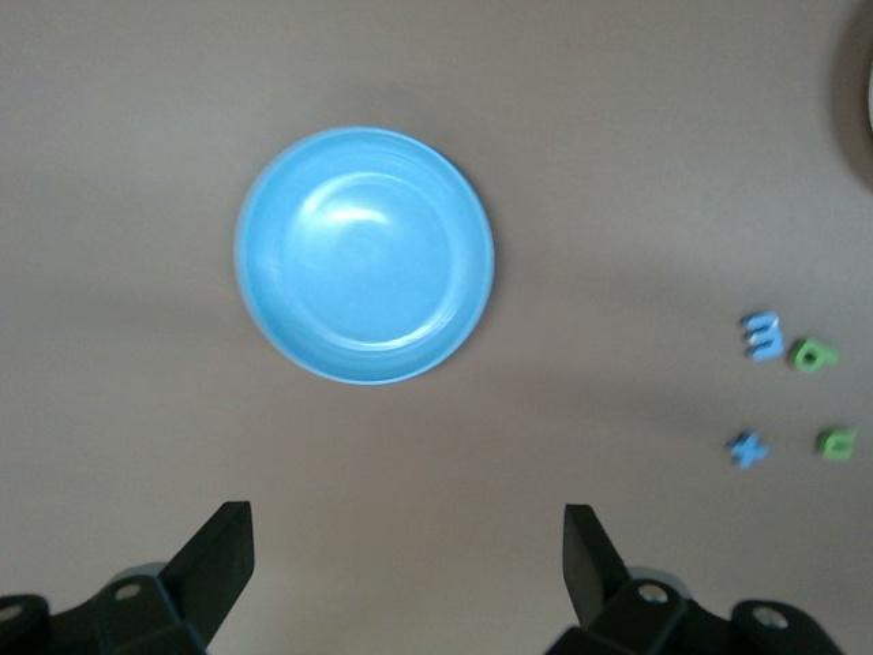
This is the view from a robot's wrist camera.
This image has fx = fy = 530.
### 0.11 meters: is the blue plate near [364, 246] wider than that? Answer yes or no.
Yes

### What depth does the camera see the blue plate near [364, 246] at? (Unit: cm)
42.9 centimeters

